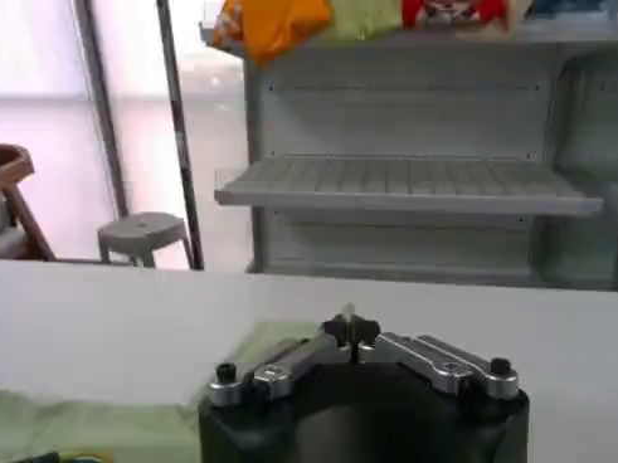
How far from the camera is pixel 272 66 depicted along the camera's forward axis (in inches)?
50.13

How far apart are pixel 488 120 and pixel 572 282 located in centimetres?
52.5

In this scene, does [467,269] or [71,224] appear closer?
[467,269]

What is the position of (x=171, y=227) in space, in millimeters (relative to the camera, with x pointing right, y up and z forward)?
(-492, 15, 1544)

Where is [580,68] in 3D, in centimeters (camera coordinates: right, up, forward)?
(71.8, 43.0, 104.8)

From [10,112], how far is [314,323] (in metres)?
1.981

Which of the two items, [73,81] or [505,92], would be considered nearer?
[505,92]

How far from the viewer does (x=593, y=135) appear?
109.2cm

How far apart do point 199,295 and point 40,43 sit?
1.720 meters

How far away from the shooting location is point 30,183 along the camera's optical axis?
75.72 inches

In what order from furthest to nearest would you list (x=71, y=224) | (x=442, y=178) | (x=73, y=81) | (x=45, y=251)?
(x=71, y=224)
(x=73, y=81)
(x=45, y=251)
(x=442, y=178)

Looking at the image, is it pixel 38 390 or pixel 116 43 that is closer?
pixel 38 390

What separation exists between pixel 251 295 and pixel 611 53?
44.63 inches

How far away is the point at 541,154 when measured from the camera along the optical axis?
3.916 ft

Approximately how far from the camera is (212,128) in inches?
62.87

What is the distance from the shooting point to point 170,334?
375mm

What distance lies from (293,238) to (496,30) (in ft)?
2.857

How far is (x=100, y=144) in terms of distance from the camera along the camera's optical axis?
176.8 cm

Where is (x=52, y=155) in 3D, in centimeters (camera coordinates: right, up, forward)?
(-108.8, 32.3, 185.1)

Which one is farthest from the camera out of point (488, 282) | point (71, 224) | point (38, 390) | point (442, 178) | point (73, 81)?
point (71, 224)

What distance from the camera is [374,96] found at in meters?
1.238

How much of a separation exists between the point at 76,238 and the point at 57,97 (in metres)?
0.615

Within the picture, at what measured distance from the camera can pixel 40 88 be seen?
68.79 inches
